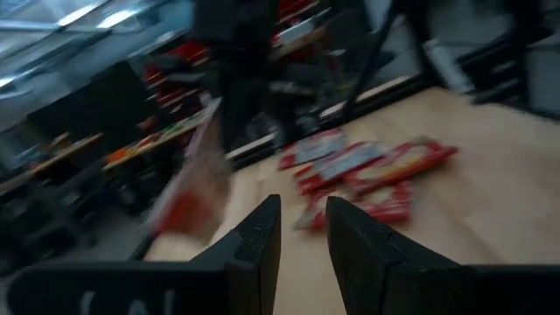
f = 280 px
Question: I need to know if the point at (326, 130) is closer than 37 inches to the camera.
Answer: yes

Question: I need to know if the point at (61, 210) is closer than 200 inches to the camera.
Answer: yes

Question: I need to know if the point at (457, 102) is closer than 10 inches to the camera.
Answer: no

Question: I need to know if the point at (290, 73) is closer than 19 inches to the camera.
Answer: yes

